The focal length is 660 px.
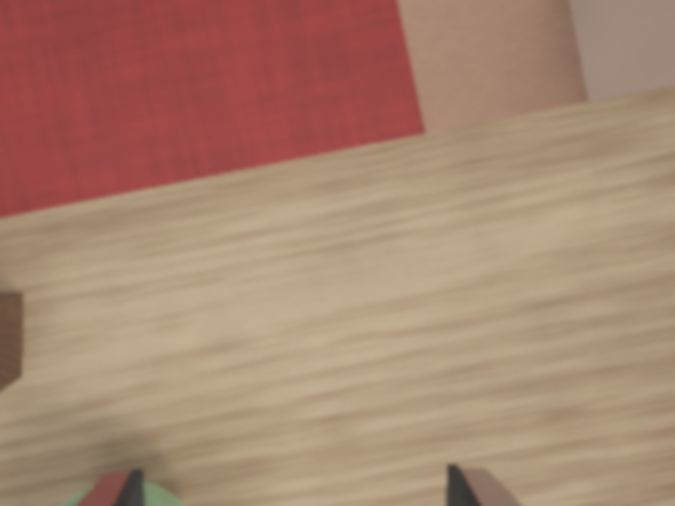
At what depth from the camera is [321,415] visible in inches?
11.16

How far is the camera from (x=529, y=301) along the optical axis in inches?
11.17

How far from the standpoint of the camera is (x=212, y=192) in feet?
0.888

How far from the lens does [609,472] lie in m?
0.293

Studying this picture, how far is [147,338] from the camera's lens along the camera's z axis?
275 mm

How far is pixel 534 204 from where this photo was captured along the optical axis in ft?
0.917

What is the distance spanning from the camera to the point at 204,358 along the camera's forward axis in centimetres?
27.8

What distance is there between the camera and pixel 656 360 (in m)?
0.290

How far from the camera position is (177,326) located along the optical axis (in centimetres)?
27.6
